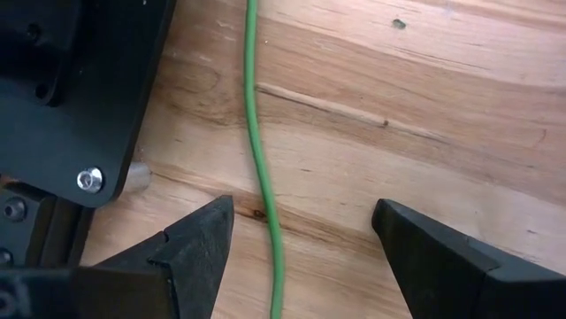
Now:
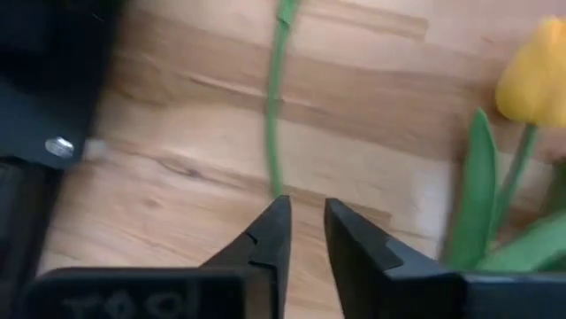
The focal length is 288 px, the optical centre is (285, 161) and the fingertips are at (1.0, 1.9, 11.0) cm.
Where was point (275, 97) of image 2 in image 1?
[375, 118]
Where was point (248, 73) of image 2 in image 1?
[340, 83]
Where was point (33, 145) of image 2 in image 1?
[63, 180]
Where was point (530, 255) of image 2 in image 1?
out of view
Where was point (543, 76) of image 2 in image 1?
out of view
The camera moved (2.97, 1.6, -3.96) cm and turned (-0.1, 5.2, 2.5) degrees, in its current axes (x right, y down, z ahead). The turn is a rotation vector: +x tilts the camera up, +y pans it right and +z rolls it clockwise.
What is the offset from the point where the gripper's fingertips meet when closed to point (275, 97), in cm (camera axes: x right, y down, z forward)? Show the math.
Match in image 1: (375, 118)
Lens distortion: small
Without the rotation = (375, 118) rotated by (0.1, -5.2, -2.5) degrees = (345, 115)
Parallax in x = 345 - 275 = 70 px
Pixels from centre = 345 - 285 = 60 px
Depth = (focal length × move right - pixels from centre × move ahead) / parallax = (288 × 2.97 - 60 × (-3.96)) / 70 = (855.36 - (-237.6)) / 70 = 1092.96 / 70 = 15.6 cm
Right of the camera = (x - centre x) × depth / focal length = (275 - 285) × 15.6 / 288 = -0.5 cm
Down from the camera = (y - centre y) × depth / focal length = (97 - 161) × 15.6 / 288 = -3.5 cm
From the fingertips = (right, down, depth) - fingertips = (-0.5, -3.5, 15.6) - (1.0, 1.9, 11.0) = (-1.5, -5.4, 4.6) cm
Would the fingertips close on that exact spot? no
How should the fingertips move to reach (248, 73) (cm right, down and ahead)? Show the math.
Match in image 1: (340, 83)
Lens distortion: small
Without the rotation = (340, 83) rotated by (0.1, -5.2, -2.5) degrees = (310, 82)
Parallax in x = 310 - 248 = 62 px
Pixels from centre = 310 - 285 = 25 px
Depth = (focal length × move right - pixels from centre × move ahead) / parallax = (288 × 2.97 - 25 × (-3.96)) / 62 = (855.36 - (-99)) / 62 = 954.36 / 62 = 15.4 cm
Right of the camera = (x - centre x) × depth / focal length = (248 - 285) × 15.4 / 288 = -2.0 cm
Down from the camera = (y - centre y) × depth / focal length = (73 - 161) × 15.4 / 288 = -4.7 cm
From the fingertips = (right, down, depth) - fingertips = (-2.0, -4.7, 15.4) - (1.0, 1.9, 11.0) = (-3.0, -6.6, 4.4) cm
Would the fingertips close on that exact spot? no
